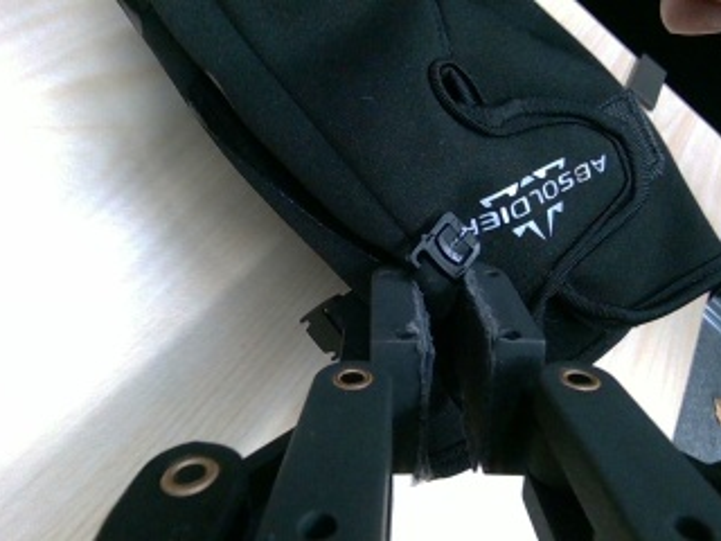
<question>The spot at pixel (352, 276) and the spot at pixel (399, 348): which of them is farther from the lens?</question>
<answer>the spot at pixel (352, 276)</answer>
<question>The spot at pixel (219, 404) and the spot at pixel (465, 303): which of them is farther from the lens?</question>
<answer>the spot at pixel (219, 404)</answer>
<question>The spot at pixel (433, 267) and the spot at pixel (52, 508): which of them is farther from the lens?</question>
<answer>the spot at pixel (52, 508)</answer>
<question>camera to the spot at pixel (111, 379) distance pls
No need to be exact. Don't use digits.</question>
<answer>fourteen centimetres</answer>
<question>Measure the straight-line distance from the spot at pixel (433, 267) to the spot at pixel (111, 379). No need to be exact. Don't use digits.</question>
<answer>ten centimetres</answer>
